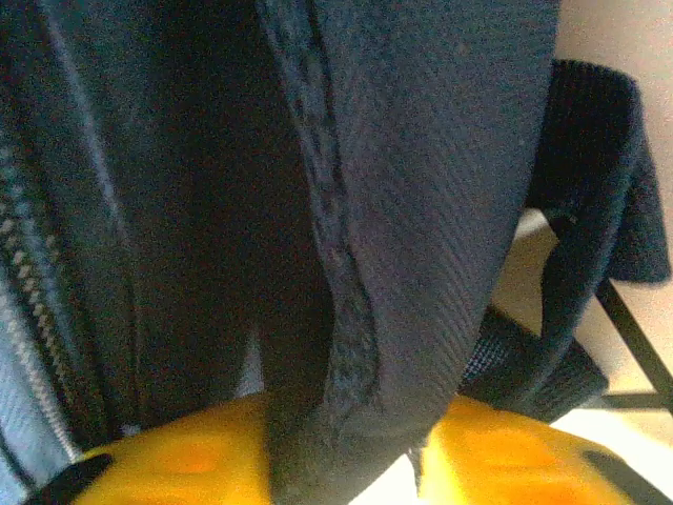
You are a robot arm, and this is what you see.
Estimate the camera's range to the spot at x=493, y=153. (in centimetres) Approx. 5.0 centimetres.
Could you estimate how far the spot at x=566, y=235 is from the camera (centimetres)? Approx. 7.3 centimetres.
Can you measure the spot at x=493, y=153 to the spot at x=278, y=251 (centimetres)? Approx. 4.6 centimetres.
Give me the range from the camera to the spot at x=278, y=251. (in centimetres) Approx. 8.2 centimetres.
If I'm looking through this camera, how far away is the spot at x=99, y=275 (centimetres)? Approx. 7.1 centimetres.
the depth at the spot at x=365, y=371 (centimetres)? Approx. 6.1 centimetres.
